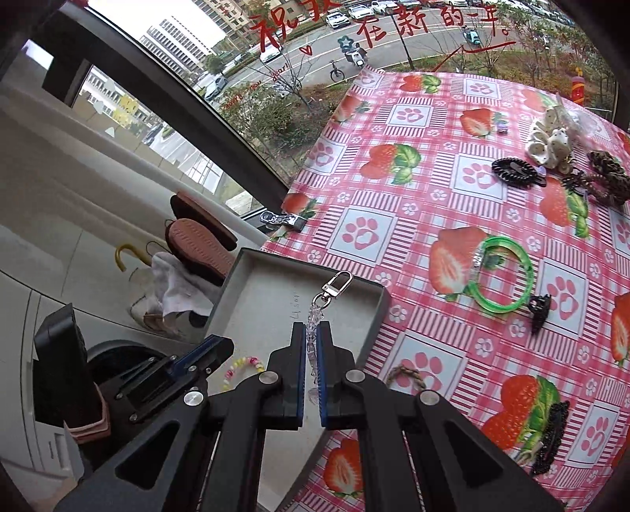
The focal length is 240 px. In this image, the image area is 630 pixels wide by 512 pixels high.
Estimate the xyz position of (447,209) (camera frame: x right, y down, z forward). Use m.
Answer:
(0.161, -0.069, 0.243)

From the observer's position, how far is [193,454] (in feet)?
0.148

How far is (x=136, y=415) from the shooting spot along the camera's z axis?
0.111m

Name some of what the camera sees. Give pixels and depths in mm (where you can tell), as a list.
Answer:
- tabletop (393,189): 289 mm
- clear crystal bead chain (314,315)

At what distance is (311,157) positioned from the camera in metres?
0.374

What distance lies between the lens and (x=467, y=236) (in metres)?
0.221

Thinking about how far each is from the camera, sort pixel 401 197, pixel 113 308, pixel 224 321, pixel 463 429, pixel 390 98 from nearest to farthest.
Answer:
pixel 463 429
pixel 401 197
pixel 224 321
pixel 390 98
pixel 113 308

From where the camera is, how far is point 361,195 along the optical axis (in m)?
0.311

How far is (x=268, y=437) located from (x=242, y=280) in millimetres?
221

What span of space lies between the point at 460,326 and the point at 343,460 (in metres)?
0.183

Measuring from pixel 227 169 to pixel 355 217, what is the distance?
0.546 meters

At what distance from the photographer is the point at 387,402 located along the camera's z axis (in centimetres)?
6.3

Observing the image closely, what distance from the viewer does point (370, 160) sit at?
32.7 cm

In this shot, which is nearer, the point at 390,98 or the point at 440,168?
the point at 440,168

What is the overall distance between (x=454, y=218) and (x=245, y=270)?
286 mm

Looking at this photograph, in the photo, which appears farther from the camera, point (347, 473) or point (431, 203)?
point (431, 203)

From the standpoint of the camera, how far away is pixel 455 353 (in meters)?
0.188

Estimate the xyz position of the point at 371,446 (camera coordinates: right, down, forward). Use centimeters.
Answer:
(1.6, 4.4, 4.7)
